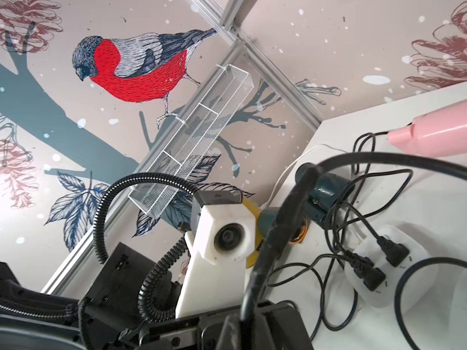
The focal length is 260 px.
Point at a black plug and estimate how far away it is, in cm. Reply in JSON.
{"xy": [394, 250], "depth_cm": 32.0}
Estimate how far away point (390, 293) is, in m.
0.313
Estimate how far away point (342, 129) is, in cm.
69.8
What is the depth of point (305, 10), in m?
0.586
